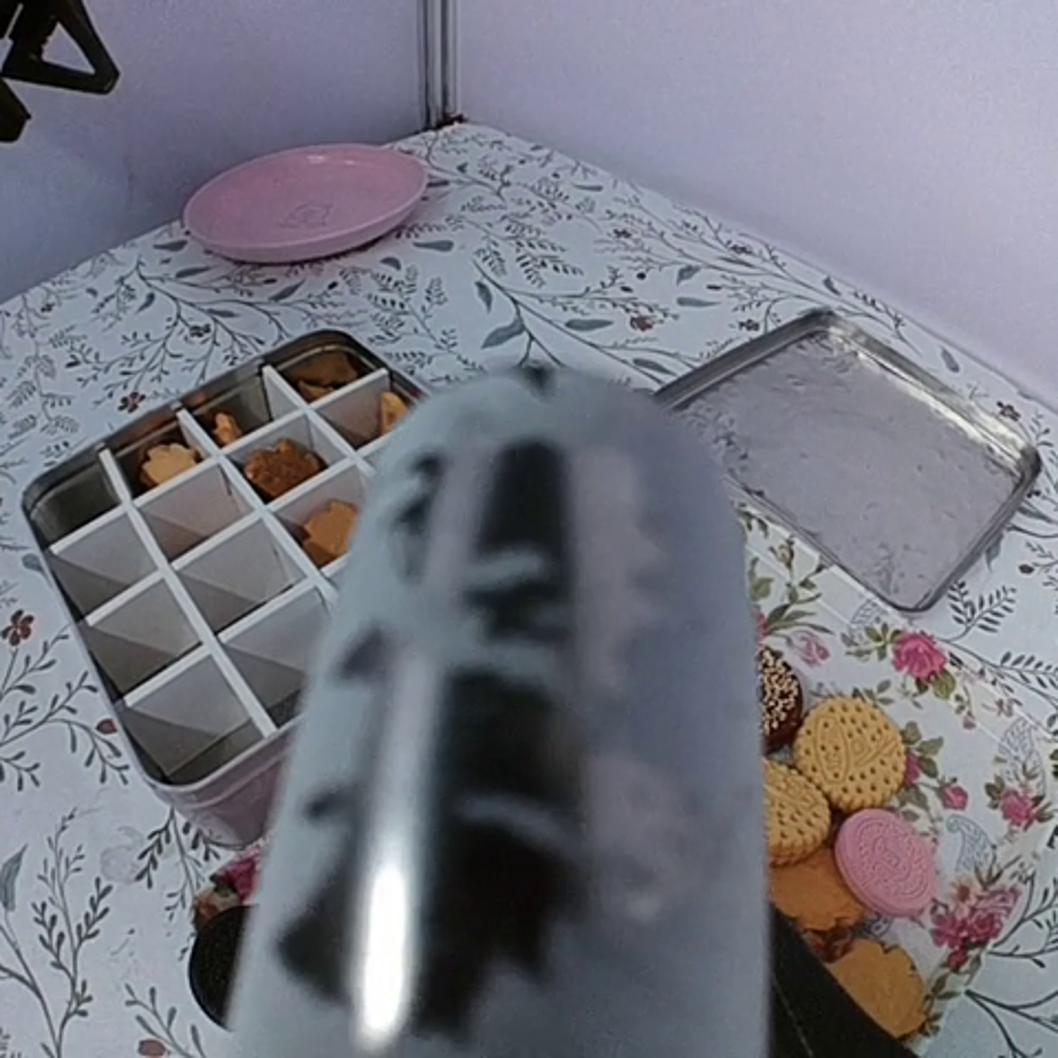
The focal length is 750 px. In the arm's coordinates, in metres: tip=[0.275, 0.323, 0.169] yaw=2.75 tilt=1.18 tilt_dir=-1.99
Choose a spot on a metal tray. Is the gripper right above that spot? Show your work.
Metal tray: pixel (876, 461)
Spot straight below the gripper: (543, 1012)
Offset right in the image ~ 0.187 m
Offset up in the image ~ 0.261 m
Image right, in the arm's axes = (cos(yaw), sin(yaw)) = (cos(2.75), sin(2.75)) = (-0.924, 0.382)
Image up, in the arm's axes = (-sin(yaw), cos(yaw)) = (-0.382, -0.924)
Move = offset right * image right + offset up * image up = 0.187 * (-0.924, 0.382) + 0.261 * (-0.382, -0.924) = (-0.272, -0.170) m
Goal = tip + move = (0.275, 0.323) + (-0.272, -0.170) = (0.003, 0.153) m
Length of the move = sqrt((-0.272)**2 + (-0.170)**2) = 0.321 m
Lined up (within 0.02 m)? 0.321 >= 0.02, so no
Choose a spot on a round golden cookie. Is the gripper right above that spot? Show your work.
Round golden cookie: pixel (847, 743)
Spot straight below the gripper: (543, 1012)
Offset right in the image ~ 0.118 m
Offset up in the image ~ 0.091 m
Image right, in the arm's axes = (cos(yaw), sin(yaw)) = (cos(2.75), sin(2.75)) = (-0.924, 0.382)
Image up, in the arm's axes = (-sin(yaw), cos(yaw)) = (-0.382, -0.924)
Move = offset right * image right + offset up * image up = 0.118 * (-0.924, 0.382) + 0.091 * (-0.382, -0.924) = (-0.144, -0.039) m
Goal = tip + move = (0.275, 0.323) + (-0.144, -0.039) = (0.131, 0.284) m
Length of the move = sqrt((-0.144)**2 + (-0.039)**2) = 0.149 m
Lined up (within 0.02 m)? 0.149 >= 0.02, so no
